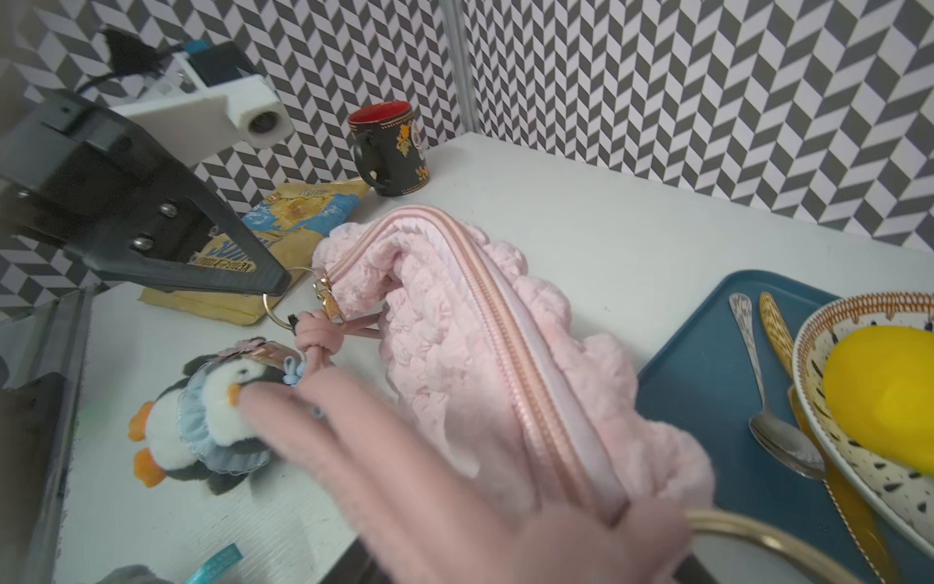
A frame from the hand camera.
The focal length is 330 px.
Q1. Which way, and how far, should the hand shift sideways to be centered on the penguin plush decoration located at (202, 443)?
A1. left: 18.1 centimetres

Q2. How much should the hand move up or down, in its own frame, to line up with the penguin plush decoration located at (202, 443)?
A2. down: 8.0 centimetres

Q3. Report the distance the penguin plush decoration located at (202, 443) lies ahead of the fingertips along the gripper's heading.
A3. approx. 8.4 centimetres

